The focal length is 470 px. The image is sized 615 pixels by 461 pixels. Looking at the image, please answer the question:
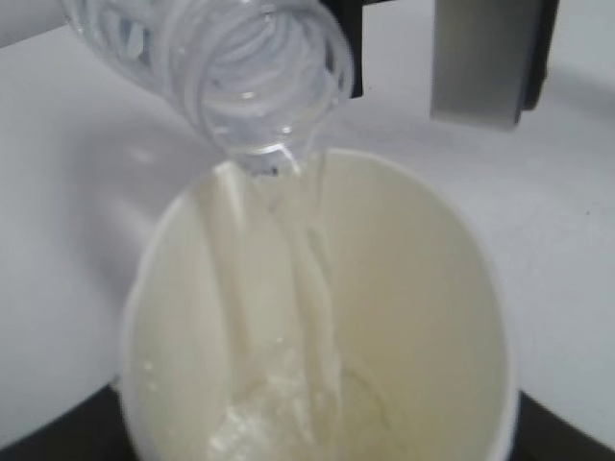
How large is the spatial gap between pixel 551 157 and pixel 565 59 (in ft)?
0.48

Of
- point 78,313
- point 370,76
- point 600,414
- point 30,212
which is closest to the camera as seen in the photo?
point 600,414

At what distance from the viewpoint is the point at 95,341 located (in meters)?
0.21

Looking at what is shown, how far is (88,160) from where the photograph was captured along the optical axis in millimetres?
293

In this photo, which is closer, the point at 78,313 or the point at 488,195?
the point at 78,313

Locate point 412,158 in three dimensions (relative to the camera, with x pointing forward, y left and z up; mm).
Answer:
(304, -68, 36)

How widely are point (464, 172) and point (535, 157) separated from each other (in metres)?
0.05

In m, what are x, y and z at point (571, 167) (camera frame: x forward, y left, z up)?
(0.303, -0.168, 0.030)

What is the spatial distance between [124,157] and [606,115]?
33.6 centimetres

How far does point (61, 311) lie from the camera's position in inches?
8.61

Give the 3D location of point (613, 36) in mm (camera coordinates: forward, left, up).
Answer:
(436, -280, 163)

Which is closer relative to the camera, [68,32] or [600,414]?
[600,414]

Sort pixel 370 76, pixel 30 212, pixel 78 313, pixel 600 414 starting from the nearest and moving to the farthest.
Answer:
pixel 600 414
pixel 78 313
pixel 30 212
pixel 370 76

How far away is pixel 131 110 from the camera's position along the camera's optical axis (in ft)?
1.08

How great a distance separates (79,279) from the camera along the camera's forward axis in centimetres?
23.2

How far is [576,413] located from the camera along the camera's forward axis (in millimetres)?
193

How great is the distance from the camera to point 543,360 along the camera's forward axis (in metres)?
0.21

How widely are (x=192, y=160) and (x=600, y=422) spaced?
246 mm

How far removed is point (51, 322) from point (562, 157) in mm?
308

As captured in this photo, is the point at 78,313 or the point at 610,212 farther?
the point at 610,212

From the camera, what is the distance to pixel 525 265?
9.69 inches

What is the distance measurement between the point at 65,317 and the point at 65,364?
0.079 feet

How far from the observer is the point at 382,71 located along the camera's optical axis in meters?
0.38
